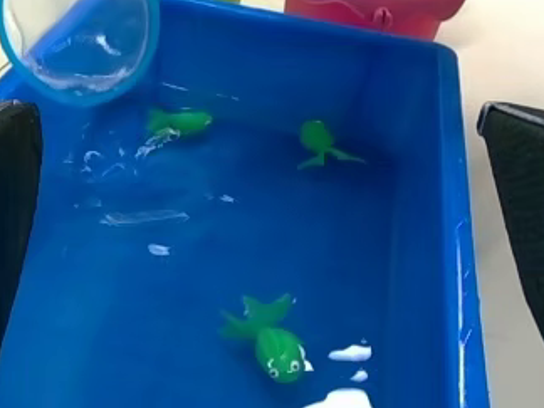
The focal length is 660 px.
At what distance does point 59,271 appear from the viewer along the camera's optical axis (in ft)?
0.896

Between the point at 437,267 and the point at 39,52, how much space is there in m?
0.185

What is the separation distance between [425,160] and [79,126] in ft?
0.560

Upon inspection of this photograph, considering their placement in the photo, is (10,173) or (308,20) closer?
(10,173)

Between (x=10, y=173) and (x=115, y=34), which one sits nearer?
(x=10, y=173)

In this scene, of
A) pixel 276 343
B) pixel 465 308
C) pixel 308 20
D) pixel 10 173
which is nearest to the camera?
pixel 10 173

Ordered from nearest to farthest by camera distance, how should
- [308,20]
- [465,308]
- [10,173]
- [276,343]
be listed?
1. [10,173]
2. [465,308]
3. [276,343]
4. [308,20]

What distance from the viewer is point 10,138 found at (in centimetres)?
7.8

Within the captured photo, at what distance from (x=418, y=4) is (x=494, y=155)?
0.278m

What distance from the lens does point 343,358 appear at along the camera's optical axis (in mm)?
260

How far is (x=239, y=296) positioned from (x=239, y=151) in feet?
0.327

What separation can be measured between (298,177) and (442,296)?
0.143m

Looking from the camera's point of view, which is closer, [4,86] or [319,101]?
[4,86]

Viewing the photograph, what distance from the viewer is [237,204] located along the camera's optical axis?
0.323 meters

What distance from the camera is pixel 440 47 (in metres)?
0.330

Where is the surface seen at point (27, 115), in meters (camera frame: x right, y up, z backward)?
(-0.033, 0.012, -0.085)

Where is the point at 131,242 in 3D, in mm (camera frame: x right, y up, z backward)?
(-62, -17, -292)

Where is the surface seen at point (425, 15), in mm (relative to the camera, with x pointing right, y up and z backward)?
(84, 103, -362)

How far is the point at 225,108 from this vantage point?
36.0 centimetres

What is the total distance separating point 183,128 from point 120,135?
0.035 meters

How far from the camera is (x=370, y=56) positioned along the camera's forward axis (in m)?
0.332

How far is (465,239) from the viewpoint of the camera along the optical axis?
227 millimetres

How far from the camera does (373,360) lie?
260 millimetres
